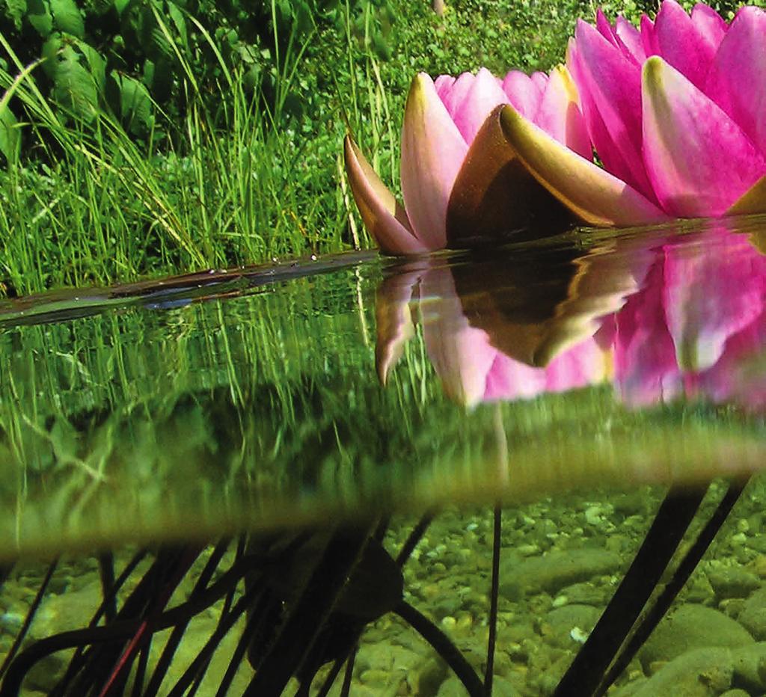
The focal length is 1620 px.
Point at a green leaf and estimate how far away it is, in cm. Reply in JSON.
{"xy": [75, 85], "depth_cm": 192.2}
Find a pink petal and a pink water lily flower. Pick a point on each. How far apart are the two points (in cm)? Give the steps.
Pink petal: pixel (611, 105), depth ≈ 58.7 cm
Pink water lily flower: pixel (467, 160), depth ≈ 59.0 cm
Offset in the image plane ≈ 5.6 cm
Depth offset = 59.0 - 58.7 = 0.3 cm
Straight-line distance = sqrt(offset in the image plane^2 + depth offset^2) = sqrt(5.6^2 + 0.3^2) = 5.6 cm
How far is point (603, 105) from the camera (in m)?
0.59
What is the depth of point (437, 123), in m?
0.61
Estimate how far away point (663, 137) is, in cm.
55.0
